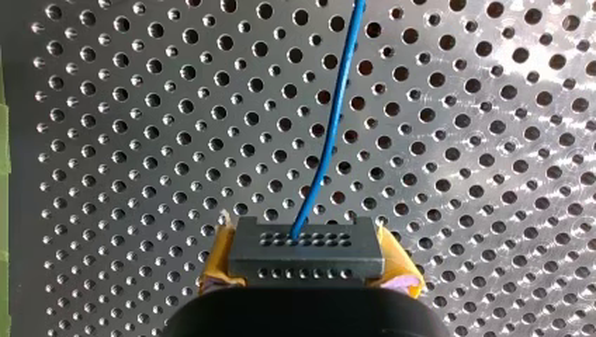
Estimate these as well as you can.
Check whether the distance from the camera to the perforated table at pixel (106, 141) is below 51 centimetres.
Yes
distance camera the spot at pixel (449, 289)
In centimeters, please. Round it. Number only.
28
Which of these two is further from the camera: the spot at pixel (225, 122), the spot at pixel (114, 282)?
spot at pixel (114, 282)
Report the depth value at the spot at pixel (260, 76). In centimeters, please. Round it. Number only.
24
